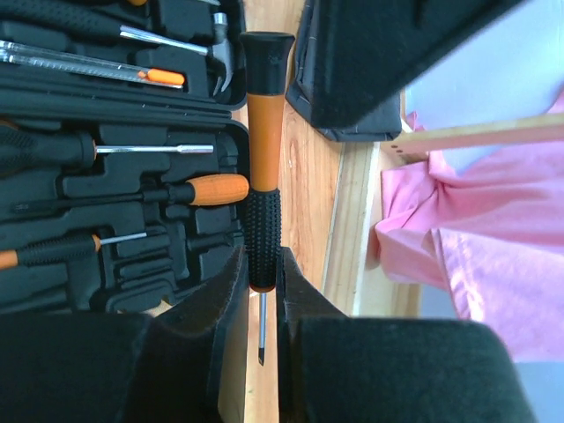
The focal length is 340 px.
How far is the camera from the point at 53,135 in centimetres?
20.9

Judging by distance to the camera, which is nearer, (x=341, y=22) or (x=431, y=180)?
(x=341, y=22)

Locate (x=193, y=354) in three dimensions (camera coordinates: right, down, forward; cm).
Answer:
(-1.2, 2.0, 4.7)

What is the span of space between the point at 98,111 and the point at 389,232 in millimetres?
403

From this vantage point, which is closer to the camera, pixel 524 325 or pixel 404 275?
pixel 524 325

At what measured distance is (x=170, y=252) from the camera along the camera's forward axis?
0.286 meters

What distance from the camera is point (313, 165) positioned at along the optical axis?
1.486 ft

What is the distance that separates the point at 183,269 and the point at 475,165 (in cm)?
53.5

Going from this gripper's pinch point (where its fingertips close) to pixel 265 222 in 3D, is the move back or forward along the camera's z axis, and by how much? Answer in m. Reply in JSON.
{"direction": "back", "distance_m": 0.028}

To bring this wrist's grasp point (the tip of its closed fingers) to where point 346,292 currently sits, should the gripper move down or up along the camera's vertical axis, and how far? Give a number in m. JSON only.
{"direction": "down", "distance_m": 0.087}

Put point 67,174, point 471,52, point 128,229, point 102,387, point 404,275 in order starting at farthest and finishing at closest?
point 471,52 > point 404,275 > point 128,229 > point 67,174 > point 102,387

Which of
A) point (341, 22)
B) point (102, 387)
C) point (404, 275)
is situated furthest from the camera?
point (404, 275)

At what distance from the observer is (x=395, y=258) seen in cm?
47.9

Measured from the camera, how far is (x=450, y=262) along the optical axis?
330 mm

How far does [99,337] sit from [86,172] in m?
0.233

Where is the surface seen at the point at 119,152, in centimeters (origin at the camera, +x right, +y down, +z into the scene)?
(-11.4, -4.0, 24.3)

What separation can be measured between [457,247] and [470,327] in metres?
0.335

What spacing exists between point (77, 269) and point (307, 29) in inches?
14.28

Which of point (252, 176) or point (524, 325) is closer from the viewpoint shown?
point (252, 176)

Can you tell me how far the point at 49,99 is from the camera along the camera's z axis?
0.205 m

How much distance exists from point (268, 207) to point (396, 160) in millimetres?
546

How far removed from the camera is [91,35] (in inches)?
9.20

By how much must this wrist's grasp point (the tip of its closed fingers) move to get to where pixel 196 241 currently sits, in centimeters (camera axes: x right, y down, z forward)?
(-6.6, 0.8, 15.0)

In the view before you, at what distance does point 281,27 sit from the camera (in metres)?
0.406

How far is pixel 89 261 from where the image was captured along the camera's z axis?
23.7cm

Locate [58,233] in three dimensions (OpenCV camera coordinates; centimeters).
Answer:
(-13.9, 1.5, 21.3)

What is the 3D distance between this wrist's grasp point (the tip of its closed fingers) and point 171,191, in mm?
146
